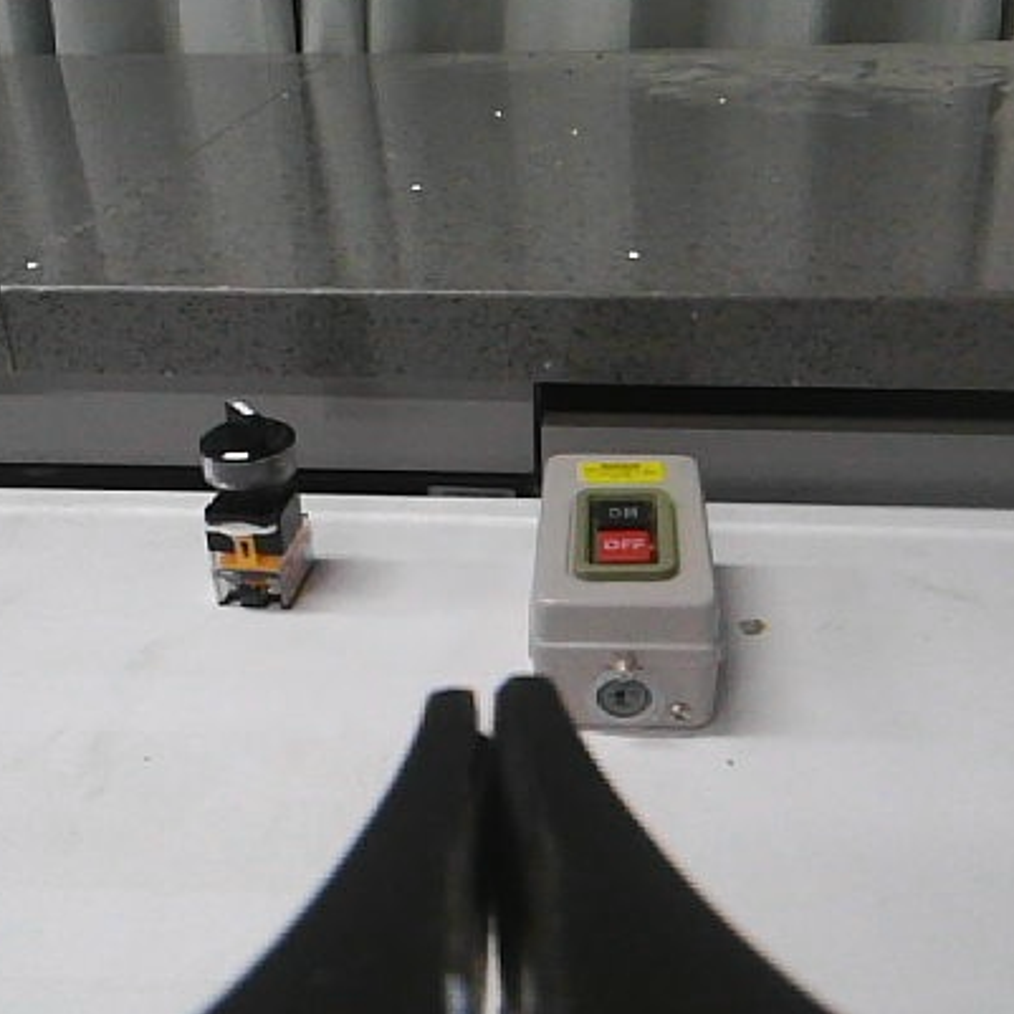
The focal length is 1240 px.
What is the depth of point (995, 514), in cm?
50.9
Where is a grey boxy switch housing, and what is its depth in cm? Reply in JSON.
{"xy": [625, 630], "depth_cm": 37.7}
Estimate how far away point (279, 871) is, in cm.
35.0
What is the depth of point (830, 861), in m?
0.345
